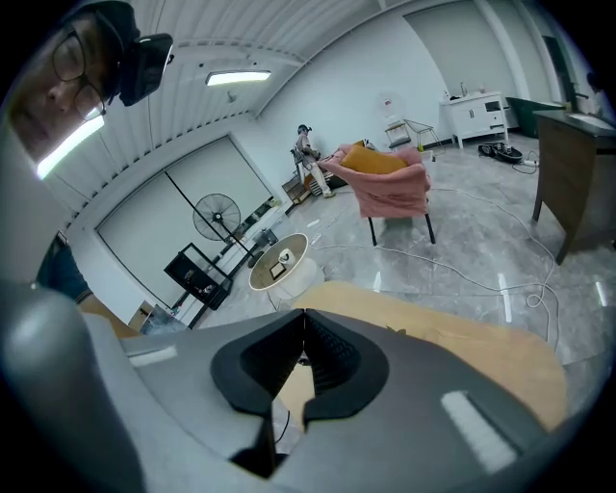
Input: For this image, determine the depth of the spot at pixel (179,270). Roughly is fine.
Output: About 1.9 metres from the camera.
Input: If you stretched a string from the spot at pixel (436,219) straight to the low round white table near (280,263), how long would it be? Roughly is fine.
Output: I get 1.4 metres.
Input: Let me know the depth of the spot at pixel (241,169). Roughly is fine.
Output: 3.4 metres, roughly.
Input: From where this photo was taken, how far away is the low round white table near (280,263)? Roughly is fine.
Output: The depth is 1.0 metres.
Input: What's the range from the camera to the spot at pixel (436,219)? Roughly is fine.
Output: Estimated at 1.0 metres.
Input: How far does the camera sit from the spot at pixel (325,132)? Roughly is fine.
Output: That's 2.9 metres.
Input: how far away is the spot at pixel (321,194) from the camera in this shot
Roughly is fine.
Output: Close to 3.5 metres.
